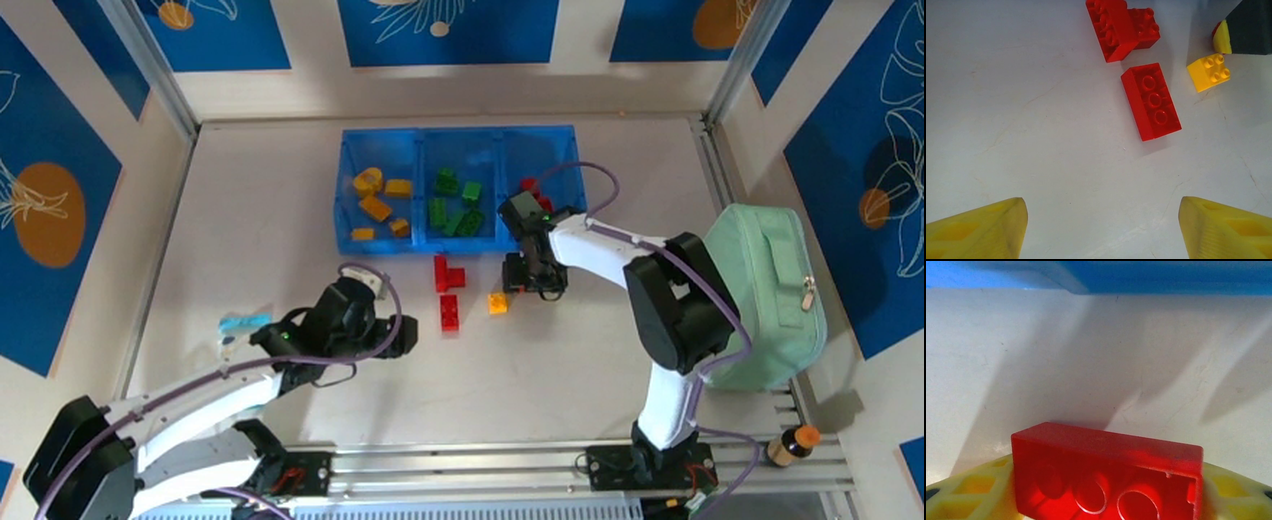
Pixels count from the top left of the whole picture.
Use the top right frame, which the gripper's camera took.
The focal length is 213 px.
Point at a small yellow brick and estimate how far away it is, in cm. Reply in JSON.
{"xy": [1208, 72], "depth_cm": 21.5}
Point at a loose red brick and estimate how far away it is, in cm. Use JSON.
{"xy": [1151, 101], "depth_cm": 18.3}
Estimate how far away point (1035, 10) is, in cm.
18.4
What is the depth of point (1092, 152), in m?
0.178
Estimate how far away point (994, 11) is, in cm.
17.2
